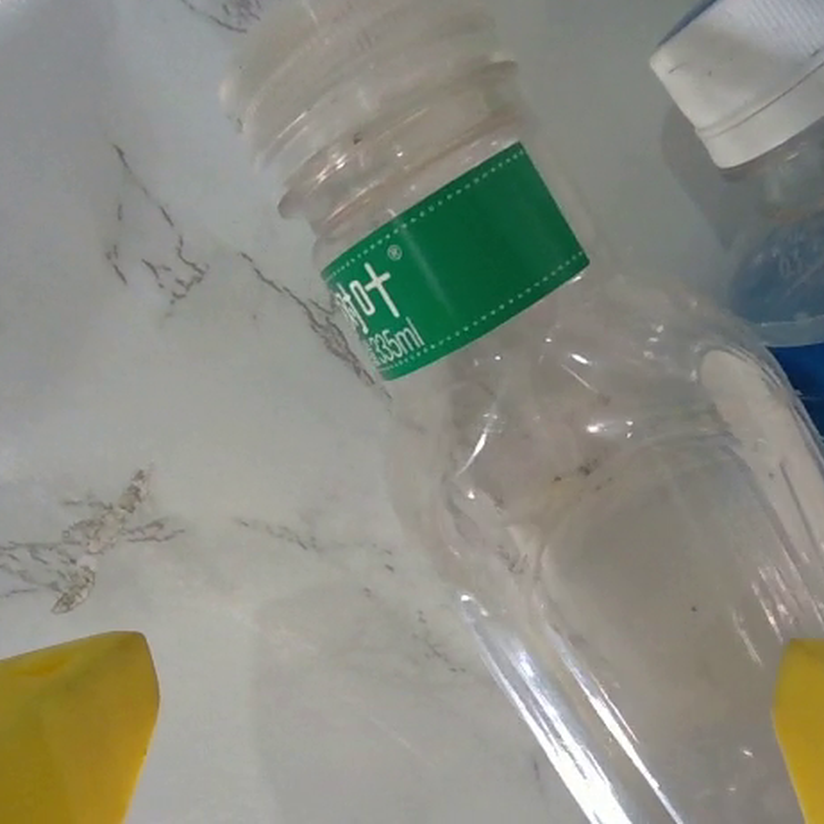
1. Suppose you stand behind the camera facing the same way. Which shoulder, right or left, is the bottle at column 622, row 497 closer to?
right
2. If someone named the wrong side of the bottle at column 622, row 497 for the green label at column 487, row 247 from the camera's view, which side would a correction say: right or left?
left
